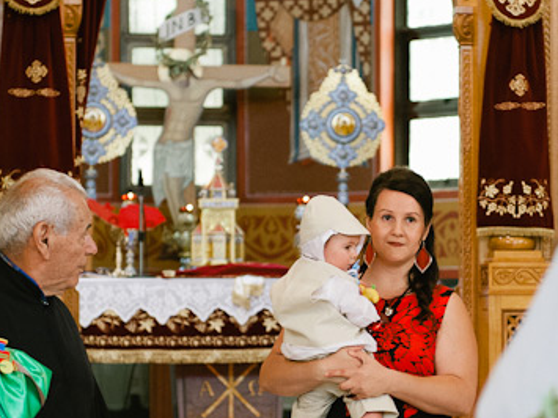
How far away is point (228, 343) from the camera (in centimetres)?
737

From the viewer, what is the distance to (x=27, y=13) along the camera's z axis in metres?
6.88

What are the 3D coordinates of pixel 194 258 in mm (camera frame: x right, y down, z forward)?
(-516, 303, 8712)

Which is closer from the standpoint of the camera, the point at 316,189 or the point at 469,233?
the point at 469,233

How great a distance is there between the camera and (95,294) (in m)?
7.21

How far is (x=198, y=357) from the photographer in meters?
7.31

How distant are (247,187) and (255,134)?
44 cm

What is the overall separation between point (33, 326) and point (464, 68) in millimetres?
4443

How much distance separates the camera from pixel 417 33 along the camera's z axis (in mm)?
11478

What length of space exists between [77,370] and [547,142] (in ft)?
13.5

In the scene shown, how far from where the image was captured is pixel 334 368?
3487mm

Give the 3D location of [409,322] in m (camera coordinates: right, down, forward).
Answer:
(0.33, 0.29, 3.61)

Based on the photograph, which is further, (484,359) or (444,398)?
(484,359)

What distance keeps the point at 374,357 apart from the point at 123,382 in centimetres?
743

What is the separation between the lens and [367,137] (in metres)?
9.32

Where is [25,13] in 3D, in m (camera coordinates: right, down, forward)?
(-1.20, -0.93, 6.88)

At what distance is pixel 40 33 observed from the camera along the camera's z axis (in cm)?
690

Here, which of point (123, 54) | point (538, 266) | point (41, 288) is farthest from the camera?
point (123, 54)

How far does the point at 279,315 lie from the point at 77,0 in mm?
3744

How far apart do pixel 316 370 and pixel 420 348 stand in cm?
27

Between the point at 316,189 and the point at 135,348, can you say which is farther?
the point at 316,189

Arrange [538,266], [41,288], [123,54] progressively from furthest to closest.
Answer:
[123,54] > [538,266] > [41,288]

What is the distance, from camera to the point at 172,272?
7.75m
